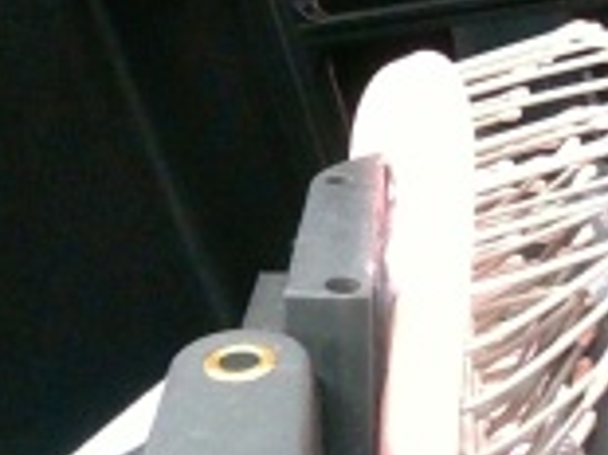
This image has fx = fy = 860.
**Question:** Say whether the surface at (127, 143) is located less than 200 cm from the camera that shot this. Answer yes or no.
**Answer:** yes

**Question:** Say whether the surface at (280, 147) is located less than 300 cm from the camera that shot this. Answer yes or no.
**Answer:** yes

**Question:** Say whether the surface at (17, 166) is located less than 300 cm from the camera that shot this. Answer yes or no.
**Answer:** yes

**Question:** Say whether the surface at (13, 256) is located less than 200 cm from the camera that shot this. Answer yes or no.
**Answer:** yes

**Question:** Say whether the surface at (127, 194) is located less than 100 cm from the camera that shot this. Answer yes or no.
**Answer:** no

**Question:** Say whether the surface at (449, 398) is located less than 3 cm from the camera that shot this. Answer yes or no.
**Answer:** no

